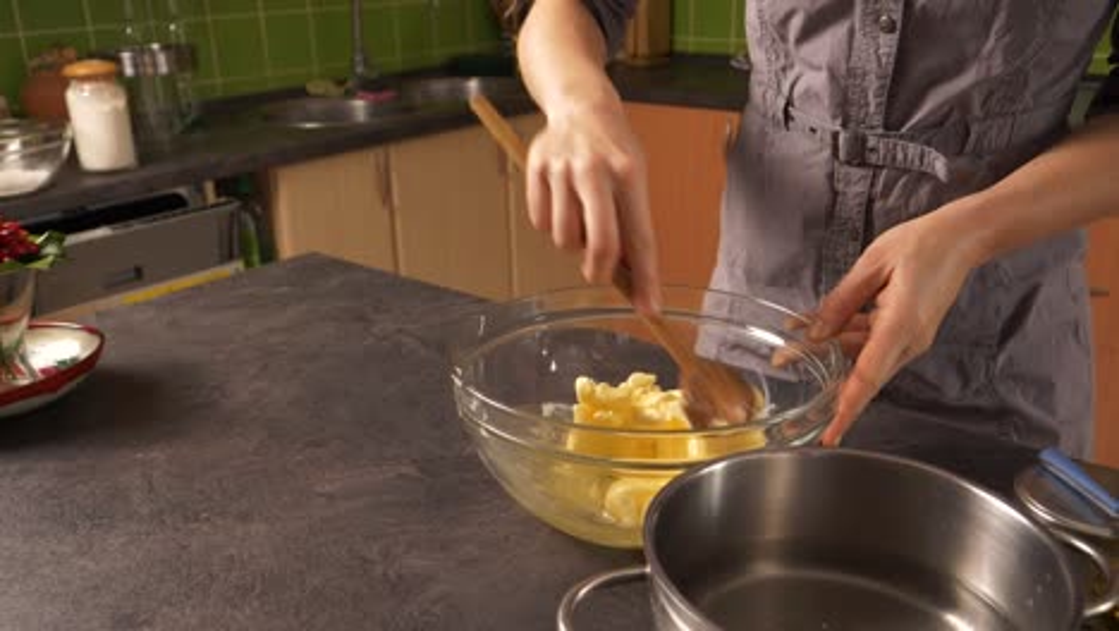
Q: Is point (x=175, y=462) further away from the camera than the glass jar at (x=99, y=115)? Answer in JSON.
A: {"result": false}
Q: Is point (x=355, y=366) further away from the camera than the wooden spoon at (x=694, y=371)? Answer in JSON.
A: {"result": true}
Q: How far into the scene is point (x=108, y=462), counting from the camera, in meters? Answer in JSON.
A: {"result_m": 1.139}
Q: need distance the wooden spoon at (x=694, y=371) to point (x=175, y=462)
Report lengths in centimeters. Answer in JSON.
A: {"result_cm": 37.5}
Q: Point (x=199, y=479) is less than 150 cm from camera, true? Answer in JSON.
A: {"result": true}
